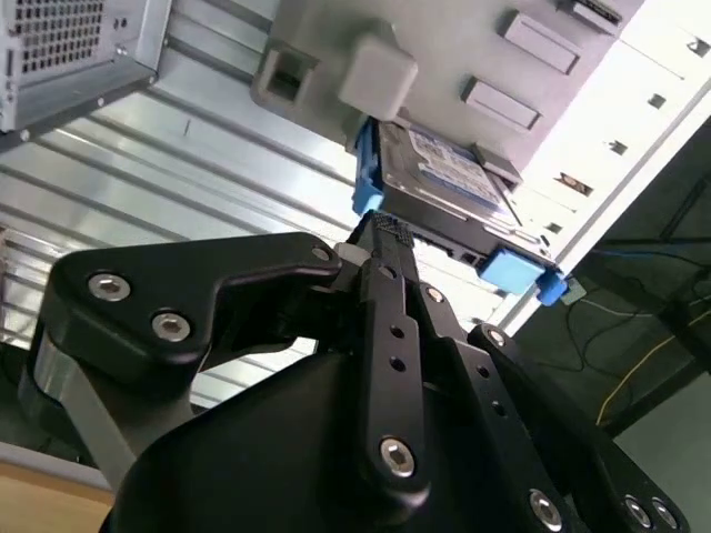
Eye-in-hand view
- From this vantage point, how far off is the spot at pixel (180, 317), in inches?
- I'd say 2.9 inches.
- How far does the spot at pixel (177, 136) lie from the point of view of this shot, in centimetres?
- Roughly 35.2 centimetres from the viewpoint.
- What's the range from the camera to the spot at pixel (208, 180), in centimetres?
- About 37.2 centimetres from the camera.
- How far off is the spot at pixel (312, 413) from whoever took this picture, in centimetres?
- I'd estimate 7.4 centimetres.
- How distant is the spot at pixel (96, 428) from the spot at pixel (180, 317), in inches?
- 0.8 inches or so.
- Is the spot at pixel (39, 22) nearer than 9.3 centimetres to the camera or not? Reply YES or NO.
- NO.
